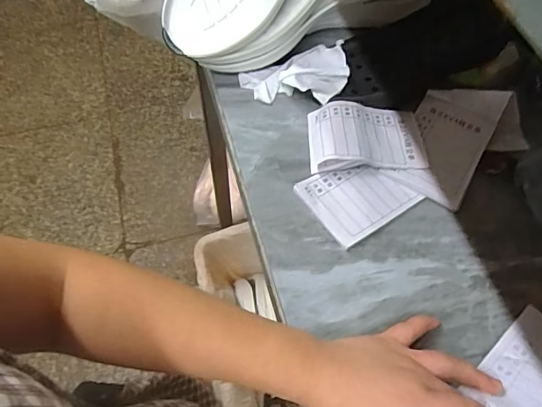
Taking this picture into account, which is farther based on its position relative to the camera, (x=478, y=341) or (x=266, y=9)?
(x=266, y=9)

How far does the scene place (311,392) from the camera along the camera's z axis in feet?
1.062

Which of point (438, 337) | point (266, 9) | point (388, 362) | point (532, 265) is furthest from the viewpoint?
point (266, 9)

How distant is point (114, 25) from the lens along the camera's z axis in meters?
2.138

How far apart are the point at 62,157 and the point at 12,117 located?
0.339 m

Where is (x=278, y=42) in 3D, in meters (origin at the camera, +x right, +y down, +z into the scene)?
(0.009, -0.189, 0.532)

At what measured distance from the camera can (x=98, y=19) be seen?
217.2 cm

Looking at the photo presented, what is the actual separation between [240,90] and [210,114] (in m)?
0.314

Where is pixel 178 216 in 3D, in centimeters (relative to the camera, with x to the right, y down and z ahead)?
(-32.6, 4.7, 158.6)

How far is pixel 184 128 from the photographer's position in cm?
183.1

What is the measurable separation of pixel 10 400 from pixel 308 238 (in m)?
0.289

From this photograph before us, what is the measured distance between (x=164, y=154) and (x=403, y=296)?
1466 millimetres

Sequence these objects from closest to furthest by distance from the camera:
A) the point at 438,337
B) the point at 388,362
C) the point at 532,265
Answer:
1. the point at 388,362
2. the point at 438,337
3. the point at 532,265

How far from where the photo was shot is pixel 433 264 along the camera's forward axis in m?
0.424

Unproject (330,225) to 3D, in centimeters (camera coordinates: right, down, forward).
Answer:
(5.8, 2.2, 44.2)

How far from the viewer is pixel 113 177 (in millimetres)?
1676

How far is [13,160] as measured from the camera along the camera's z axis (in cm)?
174.5

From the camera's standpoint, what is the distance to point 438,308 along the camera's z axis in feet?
1.320

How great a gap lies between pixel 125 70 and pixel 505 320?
1.973m

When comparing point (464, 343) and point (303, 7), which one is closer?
point (464, 343)

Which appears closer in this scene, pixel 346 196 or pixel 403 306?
pixel 403 306

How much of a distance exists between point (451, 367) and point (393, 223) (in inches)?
5.73

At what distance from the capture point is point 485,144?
0.494m
